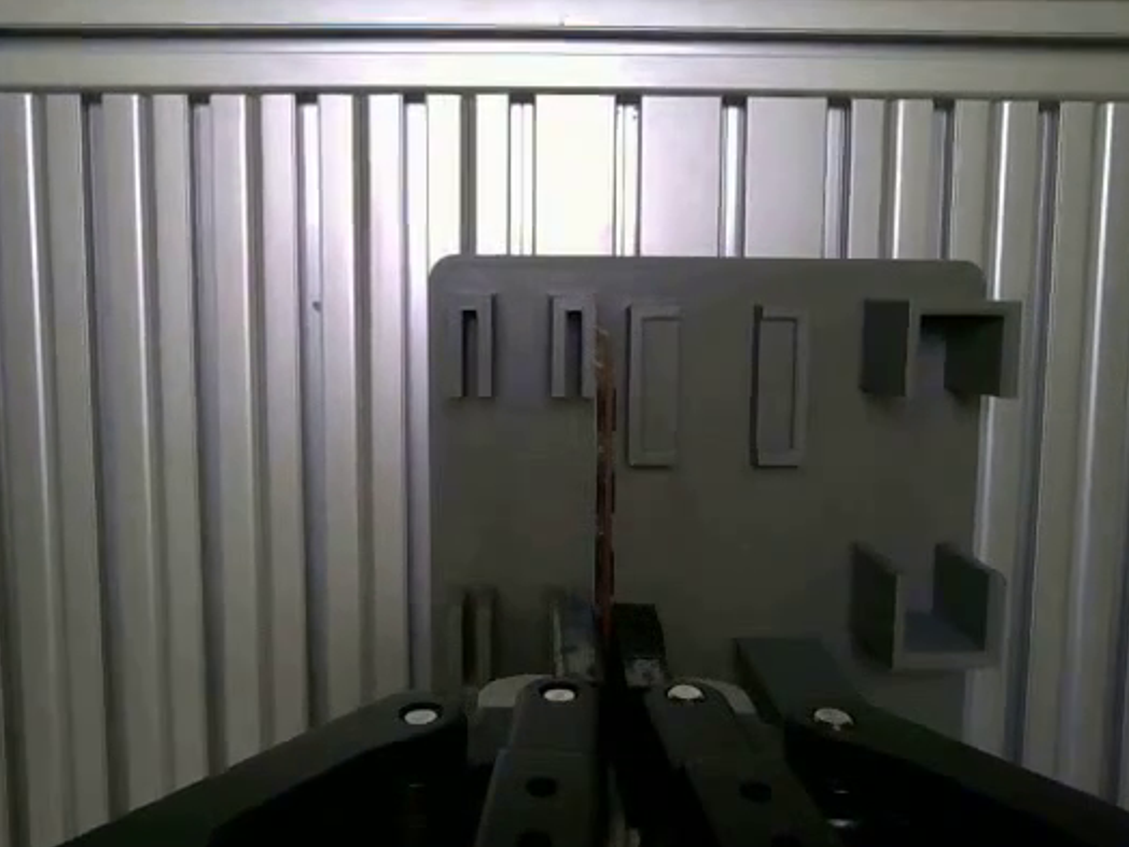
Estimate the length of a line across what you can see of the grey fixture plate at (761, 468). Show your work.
Real size ≈ 20.5 cm
Edge pixels: (433, 490), (974, 497)
Apparent size = √((974 − 433)² + (497 − 490)²) = 541 px
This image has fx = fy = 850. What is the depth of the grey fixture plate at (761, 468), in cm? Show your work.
Depth = focal length × real size ÷ apparent size = 850 × 20.5 ÷ 541 = 32.2 cm
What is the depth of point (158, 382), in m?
0.318
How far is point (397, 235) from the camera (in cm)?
31.5
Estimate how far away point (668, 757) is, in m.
0.102
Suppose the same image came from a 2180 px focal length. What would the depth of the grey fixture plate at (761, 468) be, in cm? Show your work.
Depth = focal length × real size ÷ apparent size = 2180 × 20.5 ÷ 541 = 82.6 cm
